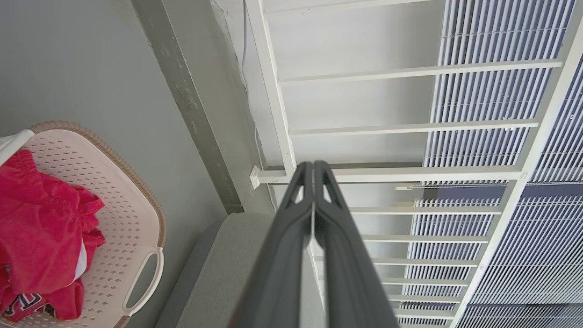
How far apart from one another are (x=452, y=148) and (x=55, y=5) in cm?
109.6

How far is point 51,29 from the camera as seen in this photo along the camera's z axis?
43.3 centimetres

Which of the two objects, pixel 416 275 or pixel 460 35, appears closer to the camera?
pixel 460 35

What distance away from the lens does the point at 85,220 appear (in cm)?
44.0

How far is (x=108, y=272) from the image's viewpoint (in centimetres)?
45.6

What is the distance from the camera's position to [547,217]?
1.02 meters

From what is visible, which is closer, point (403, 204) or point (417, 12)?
point (417, 12)

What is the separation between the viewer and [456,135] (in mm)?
860

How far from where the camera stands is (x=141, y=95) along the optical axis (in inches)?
24.67

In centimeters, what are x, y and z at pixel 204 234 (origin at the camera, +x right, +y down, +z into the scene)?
(-25.1, 20.3, 78.1)

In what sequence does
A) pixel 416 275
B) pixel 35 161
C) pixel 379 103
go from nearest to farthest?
pixel 35 161
pixel 379 103
pixel 416 275

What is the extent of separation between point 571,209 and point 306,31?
4.127 ft

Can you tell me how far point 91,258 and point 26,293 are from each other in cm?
13.6

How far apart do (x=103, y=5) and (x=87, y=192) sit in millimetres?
384

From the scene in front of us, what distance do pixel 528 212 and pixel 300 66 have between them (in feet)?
3.59

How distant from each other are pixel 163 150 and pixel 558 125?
48.83 inches

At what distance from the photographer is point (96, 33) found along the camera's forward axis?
515mm

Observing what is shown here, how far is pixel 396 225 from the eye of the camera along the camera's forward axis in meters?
1.22

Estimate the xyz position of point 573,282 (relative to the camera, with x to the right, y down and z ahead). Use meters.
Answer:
(1.423, 0.601, 1.209)

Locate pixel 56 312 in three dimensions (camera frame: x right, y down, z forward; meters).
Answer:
(-0.341, 0.215, 0.381)

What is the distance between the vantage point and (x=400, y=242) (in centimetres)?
123.6

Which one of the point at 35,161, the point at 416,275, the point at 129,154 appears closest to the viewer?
the point at 35,161

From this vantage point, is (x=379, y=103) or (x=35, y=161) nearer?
(x=35, y=161)
